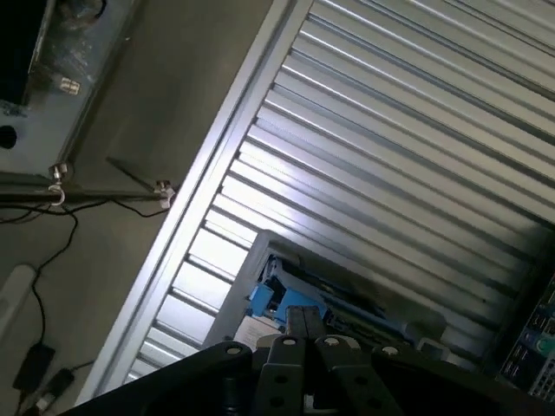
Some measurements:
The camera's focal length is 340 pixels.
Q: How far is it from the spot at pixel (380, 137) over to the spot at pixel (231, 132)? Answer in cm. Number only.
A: 15.3
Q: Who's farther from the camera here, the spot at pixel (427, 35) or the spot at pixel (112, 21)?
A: spot at pixel (112, 21)
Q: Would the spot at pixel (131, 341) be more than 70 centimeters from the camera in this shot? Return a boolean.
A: False
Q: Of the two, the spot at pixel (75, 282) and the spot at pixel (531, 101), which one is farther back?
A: spot at pixel (75, 282)
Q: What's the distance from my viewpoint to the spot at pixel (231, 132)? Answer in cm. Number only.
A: 35.4
